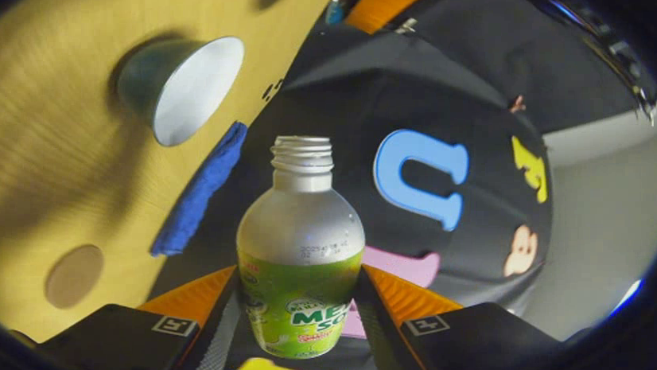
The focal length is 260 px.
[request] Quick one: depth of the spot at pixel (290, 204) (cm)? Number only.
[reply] 11.1
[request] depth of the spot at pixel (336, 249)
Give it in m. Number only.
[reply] 0.108
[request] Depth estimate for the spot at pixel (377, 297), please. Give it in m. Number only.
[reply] 0.110
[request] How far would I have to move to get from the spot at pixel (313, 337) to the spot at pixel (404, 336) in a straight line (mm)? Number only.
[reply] 65
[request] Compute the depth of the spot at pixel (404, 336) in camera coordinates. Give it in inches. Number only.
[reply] 2.9
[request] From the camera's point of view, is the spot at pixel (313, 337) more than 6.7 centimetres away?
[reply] Yes.
